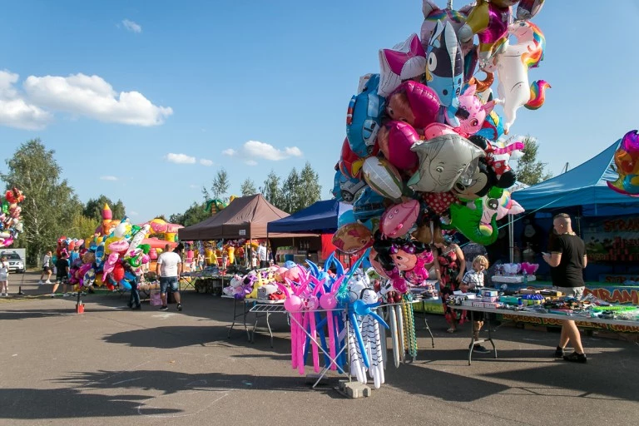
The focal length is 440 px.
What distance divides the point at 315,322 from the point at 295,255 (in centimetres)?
1034

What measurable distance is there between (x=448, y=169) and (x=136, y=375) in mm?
4601

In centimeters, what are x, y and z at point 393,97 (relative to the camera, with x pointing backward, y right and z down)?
(-348, 59, -91)

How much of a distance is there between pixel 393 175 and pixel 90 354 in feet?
18.6

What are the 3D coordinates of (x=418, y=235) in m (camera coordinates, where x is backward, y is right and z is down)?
(-3.92, 0.88, 0.20)

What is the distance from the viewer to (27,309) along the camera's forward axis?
12.0 meters

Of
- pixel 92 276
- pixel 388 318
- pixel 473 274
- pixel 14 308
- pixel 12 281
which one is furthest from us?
pixel 12 281

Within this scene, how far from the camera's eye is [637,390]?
4.62 meters

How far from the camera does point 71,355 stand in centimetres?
657

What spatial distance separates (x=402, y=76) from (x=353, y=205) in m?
1.28

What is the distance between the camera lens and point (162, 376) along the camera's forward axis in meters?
5.39

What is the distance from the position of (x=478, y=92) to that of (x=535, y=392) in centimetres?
315

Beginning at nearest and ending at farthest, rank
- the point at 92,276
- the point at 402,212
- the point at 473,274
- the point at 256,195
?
1. the point at 402,212
2. the point at 473,274
3. the point at 92,276
4. the point at 256,195

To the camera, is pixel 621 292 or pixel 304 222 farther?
pixel 304 222

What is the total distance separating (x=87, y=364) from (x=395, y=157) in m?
5.28

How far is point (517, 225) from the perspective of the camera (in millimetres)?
10266

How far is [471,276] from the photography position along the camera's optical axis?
7.05 m

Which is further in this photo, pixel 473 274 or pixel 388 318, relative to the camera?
pixel 473 274

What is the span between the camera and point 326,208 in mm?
11641

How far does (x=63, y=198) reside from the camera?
127 ft

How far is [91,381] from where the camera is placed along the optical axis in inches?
207

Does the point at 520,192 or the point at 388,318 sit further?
the point at 520,192

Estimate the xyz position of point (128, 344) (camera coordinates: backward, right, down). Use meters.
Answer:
(-7.27, -3.15, 2.16)
